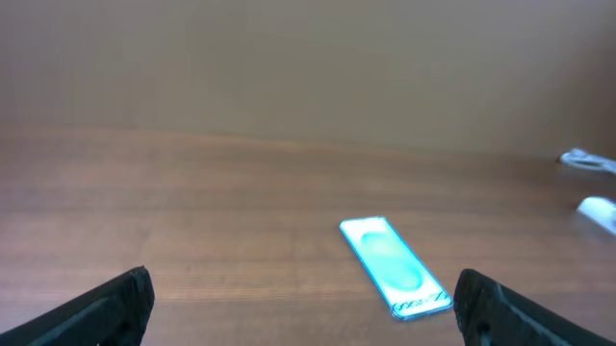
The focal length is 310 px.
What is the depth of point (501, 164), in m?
0.691
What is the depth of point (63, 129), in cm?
52.5
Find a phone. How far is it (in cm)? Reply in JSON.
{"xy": [416, 296], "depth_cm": 31.8}
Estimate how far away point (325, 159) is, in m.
0.579
